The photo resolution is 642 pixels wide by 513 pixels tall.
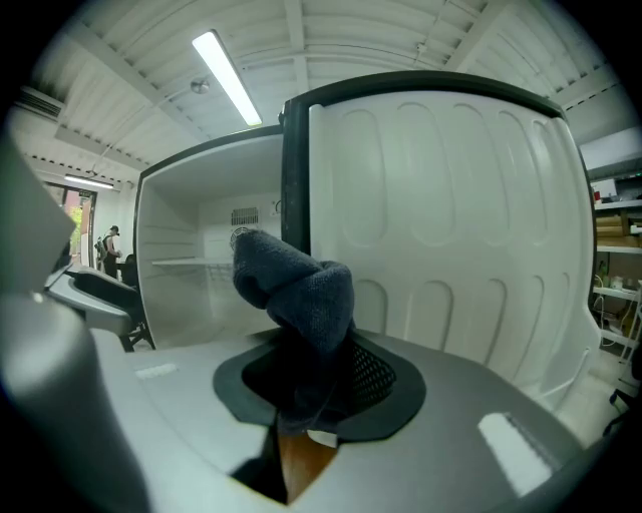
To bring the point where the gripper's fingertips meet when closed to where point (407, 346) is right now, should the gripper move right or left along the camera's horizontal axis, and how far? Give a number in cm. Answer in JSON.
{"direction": "right", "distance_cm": 5.1}

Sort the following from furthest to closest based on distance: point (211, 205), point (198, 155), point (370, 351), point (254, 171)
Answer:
point (211, 205) → point (254, 171) → point (198, 155) → point (370, 351)

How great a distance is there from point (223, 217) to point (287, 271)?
0.45 m

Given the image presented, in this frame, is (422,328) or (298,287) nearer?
(298,287)

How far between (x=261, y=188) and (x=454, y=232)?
1.380ft

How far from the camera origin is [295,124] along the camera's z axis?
5.50 inches

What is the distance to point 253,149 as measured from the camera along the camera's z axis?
0.21m

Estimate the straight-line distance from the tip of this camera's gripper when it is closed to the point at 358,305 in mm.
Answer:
51

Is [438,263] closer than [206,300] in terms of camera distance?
Yes

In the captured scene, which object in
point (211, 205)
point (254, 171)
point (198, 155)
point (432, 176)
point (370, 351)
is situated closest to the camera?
point (370, 351)

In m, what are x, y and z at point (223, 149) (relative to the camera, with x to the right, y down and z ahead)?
(-0.170, -0.176, 0.199)

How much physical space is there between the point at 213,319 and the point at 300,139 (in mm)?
553

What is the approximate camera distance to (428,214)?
0.368 feet

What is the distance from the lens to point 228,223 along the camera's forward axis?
0.41m

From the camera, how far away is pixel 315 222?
0.431 feet

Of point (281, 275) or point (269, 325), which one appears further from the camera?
point (269, 325)

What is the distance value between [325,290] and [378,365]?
0.05 m

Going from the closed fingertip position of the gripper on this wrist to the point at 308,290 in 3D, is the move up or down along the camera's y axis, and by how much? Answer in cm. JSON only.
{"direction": "up", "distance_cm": 3.2}

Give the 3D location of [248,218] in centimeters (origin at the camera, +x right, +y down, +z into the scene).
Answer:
(-21.9, -10.0, 40.9)

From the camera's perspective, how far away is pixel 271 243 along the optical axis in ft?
0.28

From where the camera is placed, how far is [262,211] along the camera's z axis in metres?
0.41

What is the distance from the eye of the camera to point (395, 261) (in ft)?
0.41

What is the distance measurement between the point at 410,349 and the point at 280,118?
291mm

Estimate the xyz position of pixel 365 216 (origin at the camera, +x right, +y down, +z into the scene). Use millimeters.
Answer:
(38, -33, 132)

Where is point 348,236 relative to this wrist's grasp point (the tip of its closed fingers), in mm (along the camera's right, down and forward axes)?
(30, -68, 32)

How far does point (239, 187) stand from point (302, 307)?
401mm

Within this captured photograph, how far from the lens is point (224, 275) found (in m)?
0.42
